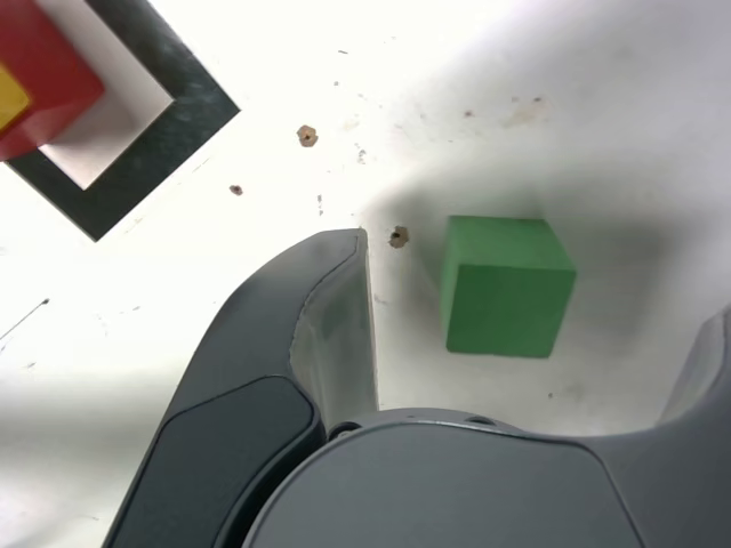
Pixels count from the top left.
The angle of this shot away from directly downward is 32 degrees.
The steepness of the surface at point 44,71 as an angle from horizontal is 84 degrees.
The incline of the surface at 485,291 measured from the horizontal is 2 degrees.
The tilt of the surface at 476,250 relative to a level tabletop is 90 degrees.
